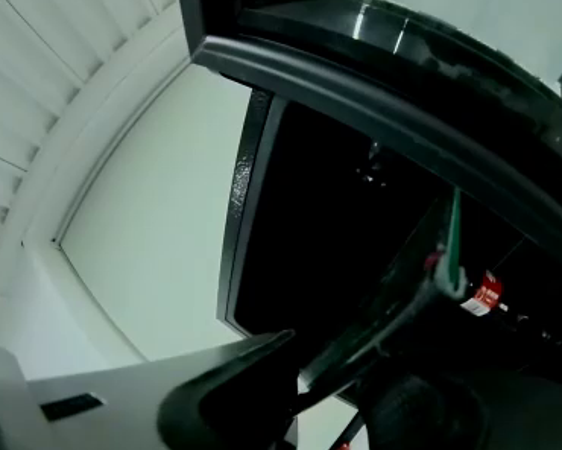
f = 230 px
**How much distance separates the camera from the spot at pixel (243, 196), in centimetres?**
20.1 centimeters.

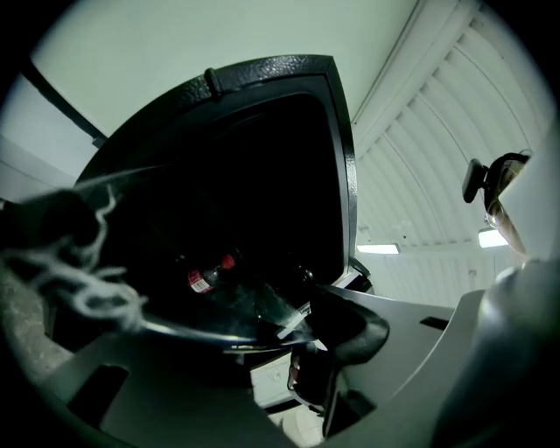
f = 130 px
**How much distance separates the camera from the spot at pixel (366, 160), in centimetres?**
180.7 centimeters.

